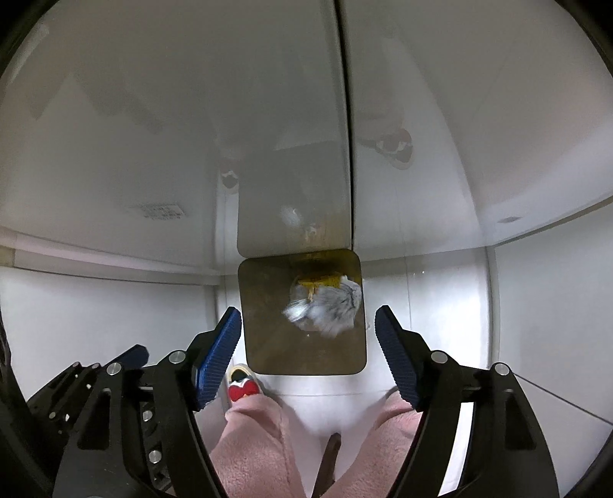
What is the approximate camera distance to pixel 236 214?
0.17 metres

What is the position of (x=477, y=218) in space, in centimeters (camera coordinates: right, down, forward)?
(20.7, -4.1, 22.9)

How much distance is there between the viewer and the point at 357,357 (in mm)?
327

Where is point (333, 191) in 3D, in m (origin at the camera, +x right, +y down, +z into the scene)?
(0.017, -0.037, 0.141)

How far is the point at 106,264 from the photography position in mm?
315

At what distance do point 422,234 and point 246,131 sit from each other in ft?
0.97

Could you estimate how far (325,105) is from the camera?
0.07 m

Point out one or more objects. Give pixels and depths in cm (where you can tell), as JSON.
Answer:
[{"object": "crumpled printed paper", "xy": [325, 307]}, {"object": "white floor", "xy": [446, 308], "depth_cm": 61.6}]

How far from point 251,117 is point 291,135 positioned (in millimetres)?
18

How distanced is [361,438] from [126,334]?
760mm

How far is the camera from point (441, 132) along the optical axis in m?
0.08

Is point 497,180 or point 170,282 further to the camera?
point 170,282

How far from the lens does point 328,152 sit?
0.313ft

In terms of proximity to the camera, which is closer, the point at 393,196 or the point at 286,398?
the point at 393,196

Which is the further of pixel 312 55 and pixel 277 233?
pixel 277 233

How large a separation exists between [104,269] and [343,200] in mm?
441

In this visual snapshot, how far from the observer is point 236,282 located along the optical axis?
74.9cm

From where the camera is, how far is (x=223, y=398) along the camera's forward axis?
68.8 centimetres
